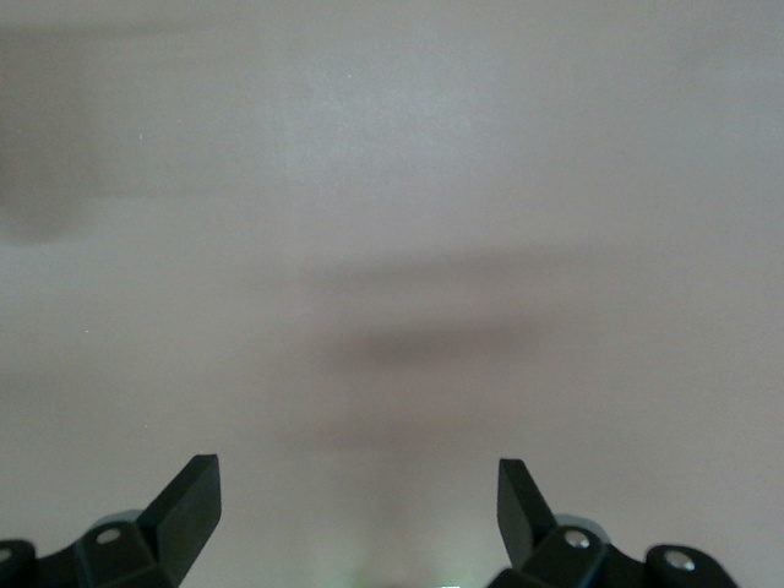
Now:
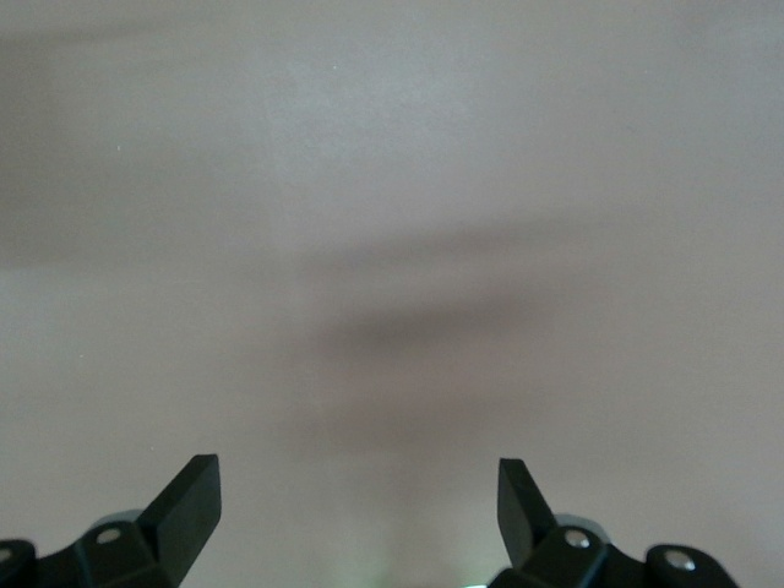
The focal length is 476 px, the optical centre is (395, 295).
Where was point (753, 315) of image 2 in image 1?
[734, 340]
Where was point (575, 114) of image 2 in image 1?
[572, 136]
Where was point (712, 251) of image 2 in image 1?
[696, 275]
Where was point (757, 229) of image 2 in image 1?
[740, 257]
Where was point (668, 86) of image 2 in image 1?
[662, 116]
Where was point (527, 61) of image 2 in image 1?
[530, 83]
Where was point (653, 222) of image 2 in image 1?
[641, 243]
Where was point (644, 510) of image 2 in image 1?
[619, 524]
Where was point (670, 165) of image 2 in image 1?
[660, 191]
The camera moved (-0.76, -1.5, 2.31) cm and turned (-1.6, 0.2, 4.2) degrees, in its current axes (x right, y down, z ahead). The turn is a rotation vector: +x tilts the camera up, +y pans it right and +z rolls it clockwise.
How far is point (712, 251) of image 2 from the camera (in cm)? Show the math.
In image 1: (696, 275)
Lens distortion: small
Corrected for the turn = (696, 275) rotated by (1.6, -0.2, -4.2) degrees = (692, 240)
Parallax in x = 692 − 712 = -20 px
Pixels from centre = 692 − 395 = 297 px
Depth = (focal length × move right − pixels from centre × move ahead) ÷ parallax = (476 × (-0.76) − 297 × 2.31) ÷ (-20) = (-361.76 − 686.07) ÷ (-20) = -1047.83 ÷ (-20) = 52.4 cm
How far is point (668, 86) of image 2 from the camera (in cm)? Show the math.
In image 1: (662, 116)
Lens distortion: small
Corrected for the turn = (662, 116) rotated by (1.6, -0.2, -4.2) degrees = (648, 82)
Parallax in x = 648 − 668 = -20 px
Pixels from centre = 648 − 395 = 253 px
Depth = (focal length × move right − pixels from centre × move ahead) ÷ parallax = (476 × (-0.76) − 253 × 2.31) ÷ (-20) = (-361.76 − 584.43) ÷ (-20) = -946.19 ÷ (-20) = 47.3 cm
